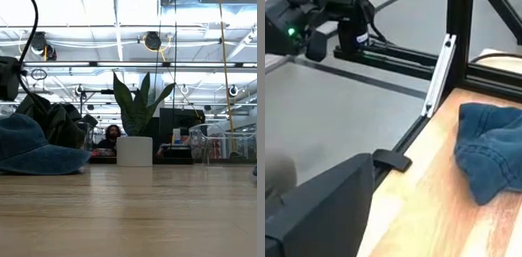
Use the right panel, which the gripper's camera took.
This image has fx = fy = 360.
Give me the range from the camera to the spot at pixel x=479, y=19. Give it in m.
3.011
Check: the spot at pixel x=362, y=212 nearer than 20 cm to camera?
Yes
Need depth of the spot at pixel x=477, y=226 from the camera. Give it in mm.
435
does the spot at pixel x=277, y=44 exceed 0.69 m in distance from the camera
No
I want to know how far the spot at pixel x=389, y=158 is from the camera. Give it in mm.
532
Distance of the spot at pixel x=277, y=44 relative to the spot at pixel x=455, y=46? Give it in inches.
11.8
